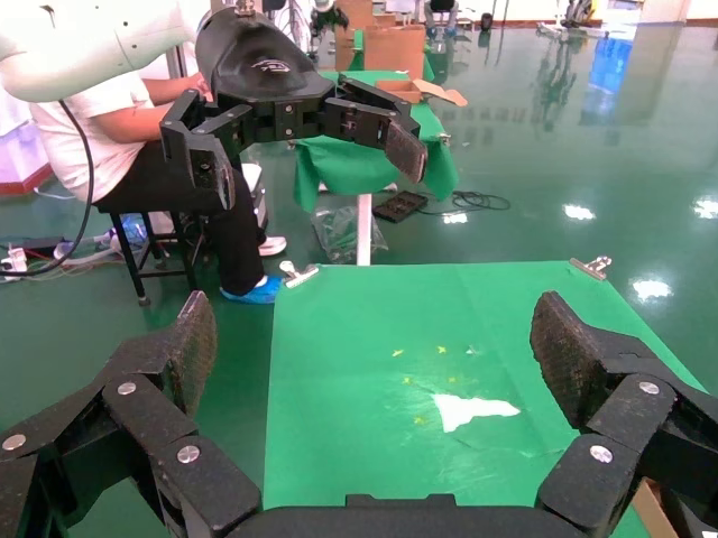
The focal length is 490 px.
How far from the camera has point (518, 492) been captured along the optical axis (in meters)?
0.562

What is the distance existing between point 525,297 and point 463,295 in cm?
10.9

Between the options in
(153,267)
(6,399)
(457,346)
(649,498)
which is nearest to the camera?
(649,498)

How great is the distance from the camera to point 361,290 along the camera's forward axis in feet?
2.898

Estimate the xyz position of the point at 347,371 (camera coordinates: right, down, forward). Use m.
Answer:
(-0.018, 0.150, 0.714)

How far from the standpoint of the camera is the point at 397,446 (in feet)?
1.997

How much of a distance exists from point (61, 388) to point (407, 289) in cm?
137.1

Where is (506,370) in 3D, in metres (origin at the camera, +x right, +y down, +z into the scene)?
(0.216, 0.150, 0.727)

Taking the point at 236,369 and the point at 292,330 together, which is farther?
the point at 236,369

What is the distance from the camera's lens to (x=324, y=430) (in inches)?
24.67

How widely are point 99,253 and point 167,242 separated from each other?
330 millimetres

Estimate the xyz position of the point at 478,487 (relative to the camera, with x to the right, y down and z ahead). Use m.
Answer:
(0.137, 0.252, 0.566)

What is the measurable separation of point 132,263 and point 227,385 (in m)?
0.669

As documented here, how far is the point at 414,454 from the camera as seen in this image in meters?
0.601

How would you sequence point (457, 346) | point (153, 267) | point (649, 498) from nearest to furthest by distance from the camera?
point (649, 498) → point (457, 346) → point (153, 267)

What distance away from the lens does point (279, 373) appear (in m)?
0.706

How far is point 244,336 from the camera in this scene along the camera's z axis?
1.829 meters

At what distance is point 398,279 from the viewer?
36.17 inches

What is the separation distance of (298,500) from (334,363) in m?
0.221

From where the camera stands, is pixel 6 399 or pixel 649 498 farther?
pixel 6 399

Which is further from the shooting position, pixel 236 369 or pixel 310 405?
pixel 236 369

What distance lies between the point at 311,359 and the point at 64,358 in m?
1.433

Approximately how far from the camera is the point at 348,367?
0.722 m
